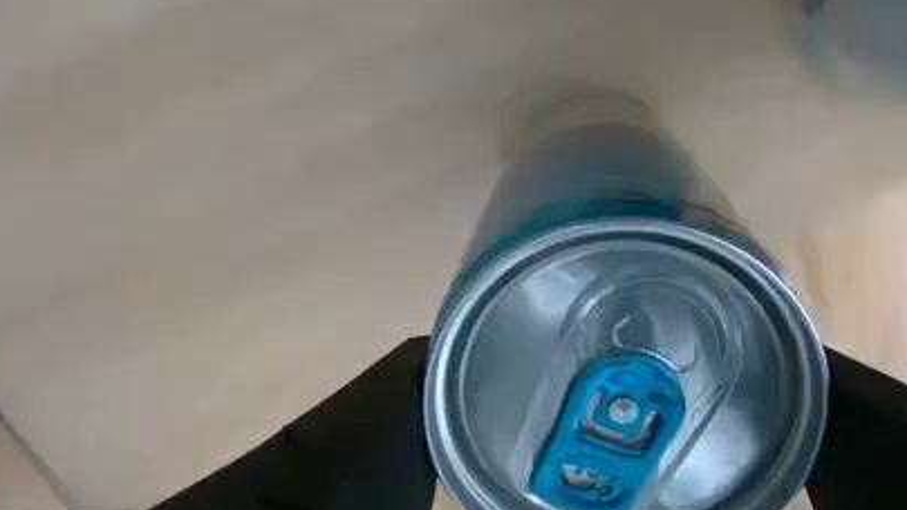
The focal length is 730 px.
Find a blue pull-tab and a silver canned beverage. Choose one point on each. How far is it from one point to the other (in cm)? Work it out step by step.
Blue pull-tab: at (623, 410), depth ≈ 9.0 cm
Silver canned beverage: at (628, 363), depth ≈ 8.7 cm
Offset across the image ≈ 0.6 cm
Depth offset = 9.0 − 8.7 = 0.3 cm
Distance = √(offset across the image² + depth offset²) = √(0.6² + 0.3²) = 0.7 cm
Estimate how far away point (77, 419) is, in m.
0.238
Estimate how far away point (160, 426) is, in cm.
24.0
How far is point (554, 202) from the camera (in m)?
0.092
